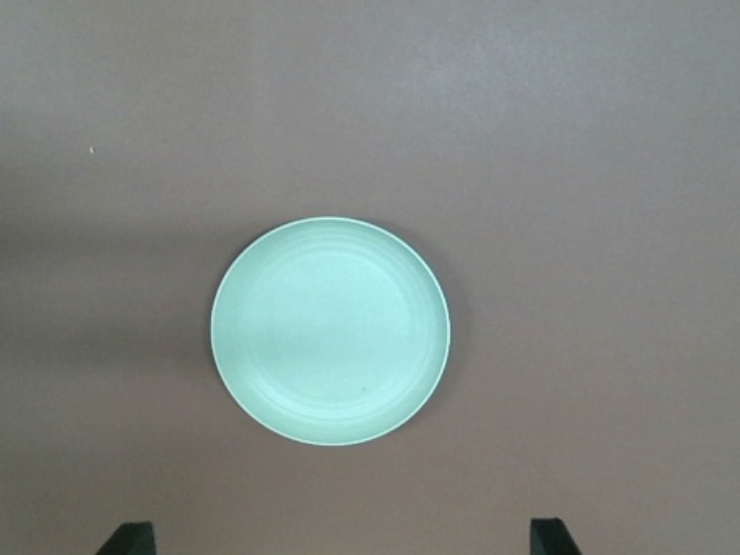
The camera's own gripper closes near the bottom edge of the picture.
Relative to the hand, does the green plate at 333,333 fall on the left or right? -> left
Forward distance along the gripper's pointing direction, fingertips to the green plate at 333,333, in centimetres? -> 44.8 cm in the pointing direction.
